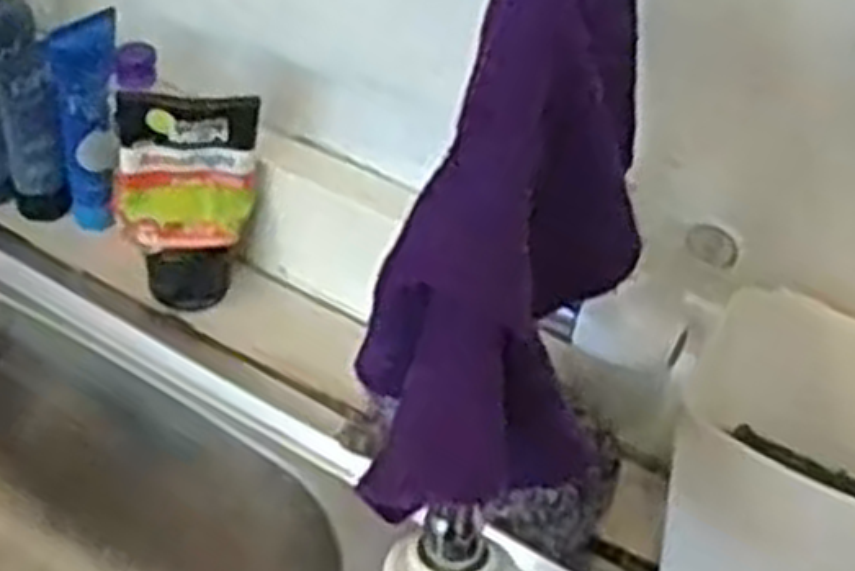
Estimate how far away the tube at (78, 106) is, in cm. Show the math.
Opposite edges: (81, 17), (81, 229)
Actual size ≈ 12.4 cm
Size in the image = 229 - 17 = 212 px
Focal length ≈ 1290 px
Depth = focal length × actual size / size in the image = 1290 × 12.4 / 212 = 75.5 cm
